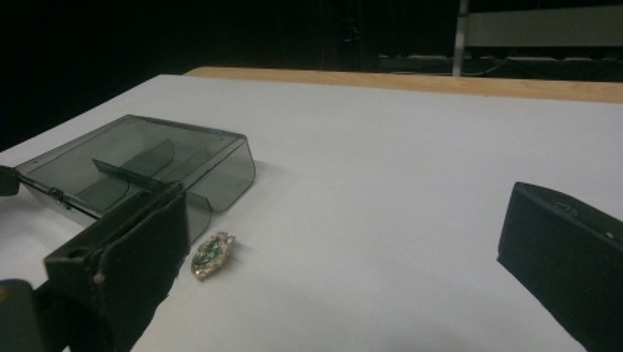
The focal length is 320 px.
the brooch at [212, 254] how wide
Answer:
35 mm
